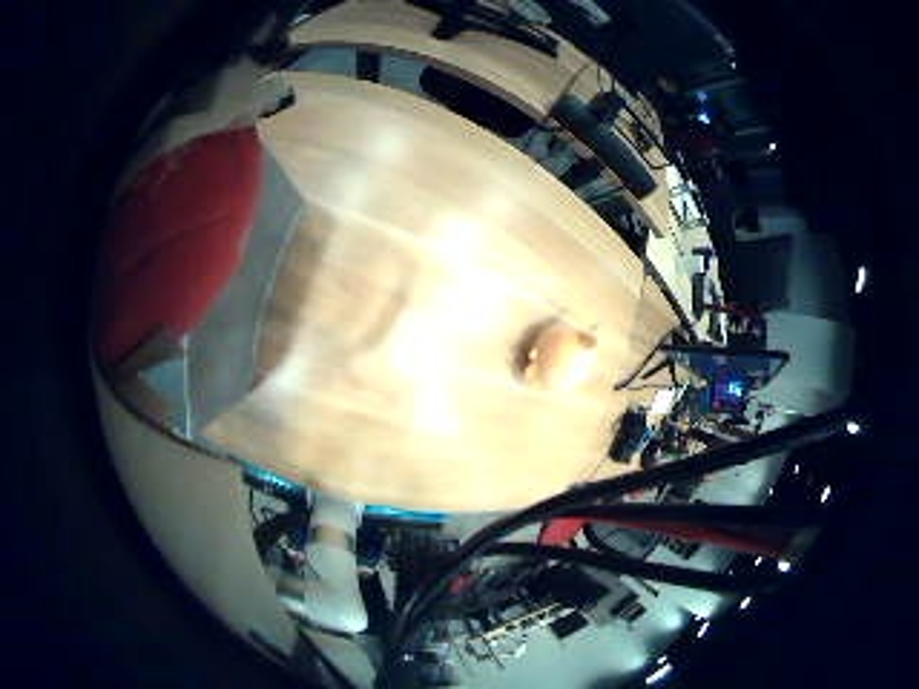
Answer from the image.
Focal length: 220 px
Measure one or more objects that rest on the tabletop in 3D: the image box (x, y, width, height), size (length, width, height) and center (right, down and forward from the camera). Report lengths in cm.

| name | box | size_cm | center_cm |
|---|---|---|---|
| round wooden object | [523, 322, 74, 68] | [10.5, 9.1, 10.0] | [15.6, 2.0, 34.7] |

